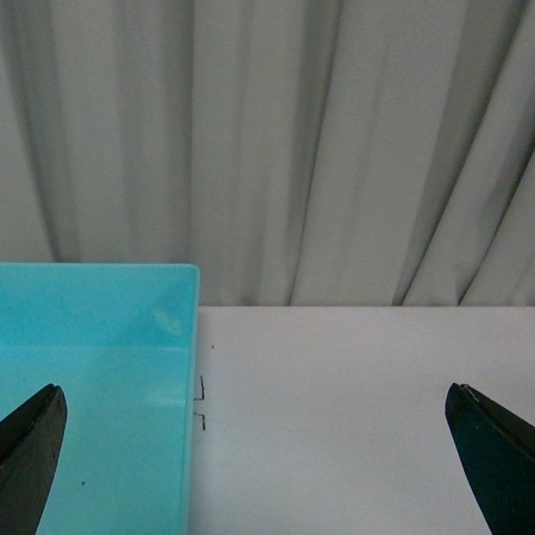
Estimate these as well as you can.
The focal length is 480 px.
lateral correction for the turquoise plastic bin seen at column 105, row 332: left
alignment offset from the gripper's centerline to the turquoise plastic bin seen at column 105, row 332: left 11.7cm; down 22.6cm
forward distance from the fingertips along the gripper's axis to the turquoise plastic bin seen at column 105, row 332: 34.1cm
